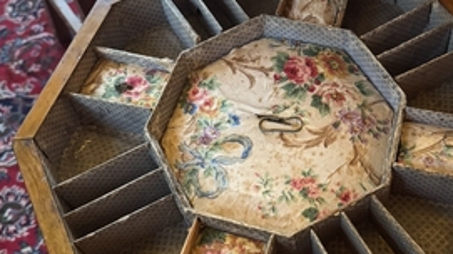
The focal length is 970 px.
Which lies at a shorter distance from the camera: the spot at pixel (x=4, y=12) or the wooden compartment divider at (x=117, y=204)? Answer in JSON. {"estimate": "wooden compartment divider at (x=117, y=204)"}
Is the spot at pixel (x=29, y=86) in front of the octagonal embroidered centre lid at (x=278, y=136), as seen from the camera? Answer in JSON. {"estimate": false}
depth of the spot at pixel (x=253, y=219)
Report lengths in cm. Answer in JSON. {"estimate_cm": 78.4}
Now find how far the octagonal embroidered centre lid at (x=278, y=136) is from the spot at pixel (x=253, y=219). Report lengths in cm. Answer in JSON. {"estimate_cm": 8.2}
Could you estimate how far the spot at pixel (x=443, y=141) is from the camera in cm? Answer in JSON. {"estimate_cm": 81.0}
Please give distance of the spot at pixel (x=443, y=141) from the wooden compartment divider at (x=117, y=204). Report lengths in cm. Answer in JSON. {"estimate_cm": 27.5}
